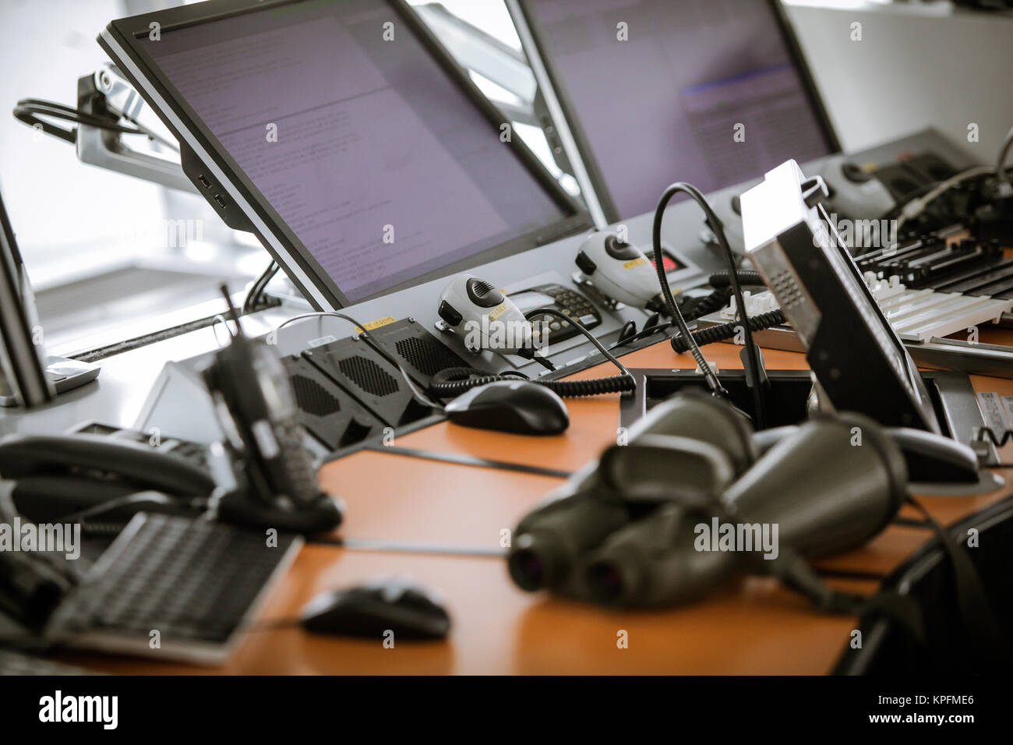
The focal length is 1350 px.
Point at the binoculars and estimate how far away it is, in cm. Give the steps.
Position in the image: (705, 504)
Edges: (507, 556), (902, 458)
Apparent size = sqrt((902 - 507)^2 + (556 - 458)^2) = 407 px
Physical size ≈ 26.3 cm
Depth = focal length * physical size / apparent size = 1350 * 26.3 / 407 = 87.2 cm
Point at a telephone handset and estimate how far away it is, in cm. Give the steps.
Position in the image: (264, 438)
Edges: (222, 288), (297, 531)
Apparent size = sqrt((297 - 222)^2 + (531 - 288)^2) = 254 px
Physical size ≈ 17.9 cm
Depth = focal length * physical size / apparent size = 1350 * 17.9 / 254 = 95.1 cm
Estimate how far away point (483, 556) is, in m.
0.949
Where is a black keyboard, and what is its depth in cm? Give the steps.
Position in the image: (172, 583)
Edges: (51, 619), (298, 542)
Apparent size = sqrt((298 - 51)^2 + (619 - 542)^2) = 259 px
Physical size ≈ 16.7 cm
Depth = focal length * physical size / apparent size = 1350 * 16.7 / 259 = 87.0 cm
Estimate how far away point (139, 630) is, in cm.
83.0
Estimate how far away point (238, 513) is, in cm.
94.9
